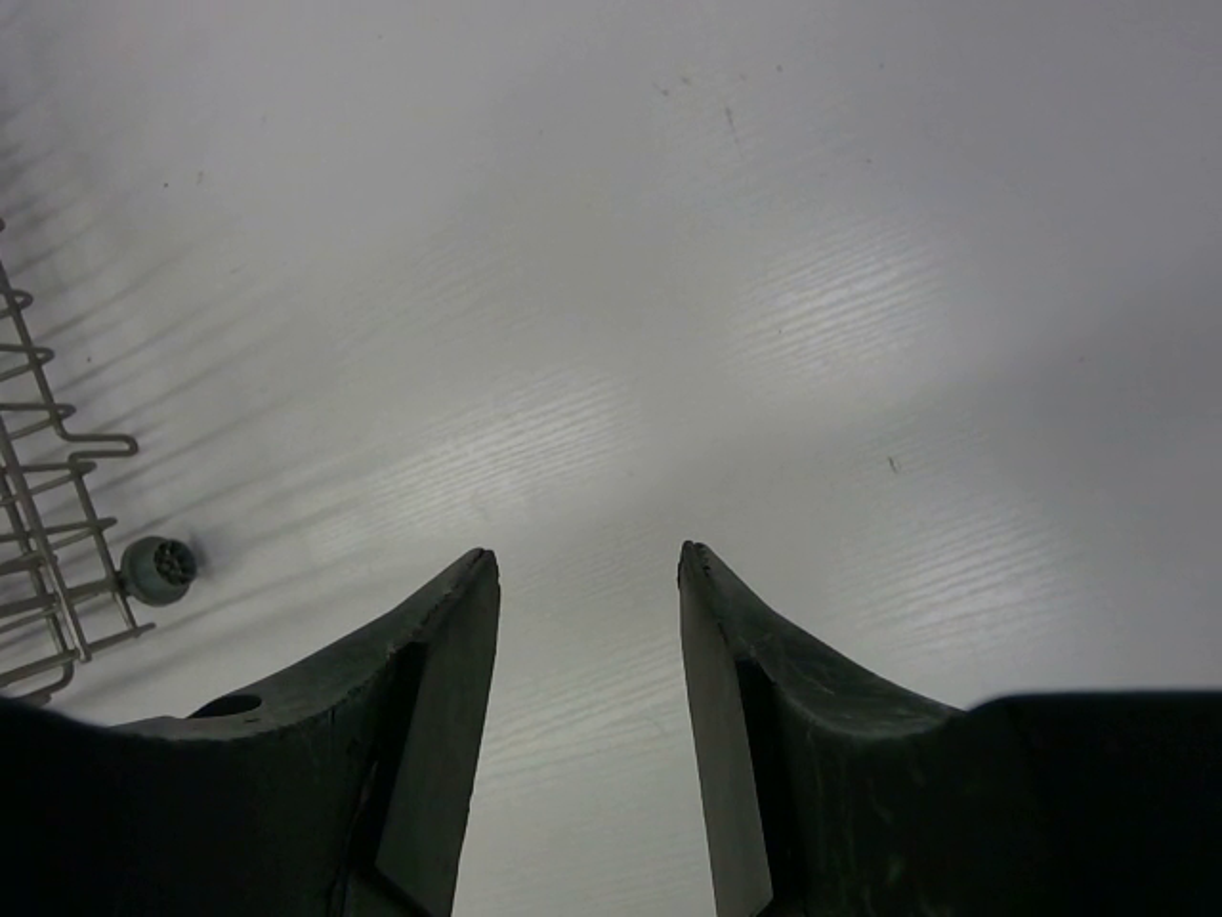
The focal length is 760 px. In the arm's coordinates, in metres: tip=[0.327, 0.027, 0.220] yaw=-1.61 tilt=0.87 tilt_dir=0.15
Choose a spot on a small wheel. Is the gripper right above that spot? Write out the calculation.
Small wheel: pixel (159, 568)
Spot straight below the gripper: (699, 493)
Offset right in the picture: about -0.264 m
Offset up in the picture: about -0.036 m
Picture right, in the arm's axes = (cos(yaw), sin(yaw)) = (cos(-1.61), sin(-1.61)) = (-0.039, -0.999)
Picture up, in the arm's axes = (-sin(yaw), cos(yaw)) = (0.999, -0.039)
Move = offset right * picture right + offset up * picture up = -0.264 * (-0.039, -0.999) + (-0.036) * (0.999, -0.039) = (-0.026, 0.265) m
Target = tip + move = (0.327, 0.027) + (-0.026, 0.265) = (0.301, 0.292) m
Distance to move = sqrt((-0.026)^2 + 0.265^2) = 0.266 m
Lined up (within 0.02 m)? 0.266 >= 0.02, so no
